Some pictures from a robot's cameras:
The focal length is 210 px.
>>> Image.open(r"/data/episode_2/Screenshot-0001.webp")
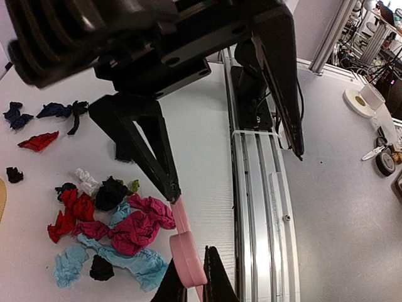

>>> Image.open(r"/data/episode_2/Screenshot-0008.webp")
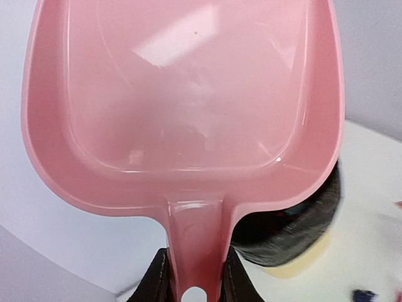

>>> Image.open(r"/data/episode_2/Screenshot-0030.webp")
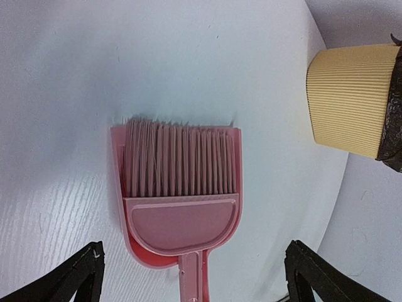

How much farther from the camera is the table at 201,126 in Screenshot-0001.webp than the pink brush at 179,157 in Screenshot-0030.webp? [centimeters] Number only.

23.3

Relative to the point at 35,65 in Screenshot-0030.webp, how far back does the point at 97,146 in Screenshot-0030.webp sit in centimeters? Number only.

4.0

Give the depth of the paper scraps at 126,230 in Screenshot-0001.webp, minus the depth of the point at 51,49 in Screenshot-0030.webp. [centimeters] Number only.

15.5

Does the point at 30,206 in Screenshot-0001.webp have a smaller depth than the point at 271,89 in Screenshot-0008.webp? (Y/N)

N

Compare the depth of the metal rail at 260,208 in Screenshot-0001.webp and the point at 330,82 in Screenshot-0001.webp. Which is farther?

point at 330,82 in Screenshot-0001.webp

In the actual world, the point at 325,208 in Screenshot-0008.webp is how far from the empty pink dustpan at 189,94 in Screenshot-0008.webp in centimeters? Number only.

27.8

